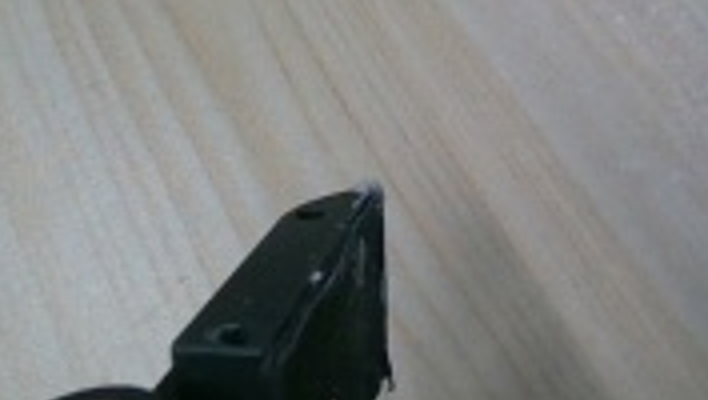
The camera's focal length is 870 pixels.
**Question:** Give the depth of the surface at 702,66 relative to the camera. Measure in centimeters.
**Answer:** 13.0 cm from the camera.

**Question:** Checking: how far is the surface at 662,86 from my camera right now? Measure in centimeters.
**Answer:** Depth: 13.0 cm.

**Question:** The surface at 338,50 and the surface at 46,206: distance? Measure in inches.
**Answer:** Straight line: 2.1 in.

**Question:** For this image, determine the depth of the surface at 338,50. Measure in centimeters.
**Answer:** It's 14.8 cm away.

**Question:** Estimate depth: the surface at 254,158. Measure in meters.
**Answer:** I'd estimate 0.146 m.

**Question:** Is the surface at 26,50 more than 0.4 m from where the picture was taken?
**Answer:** No.

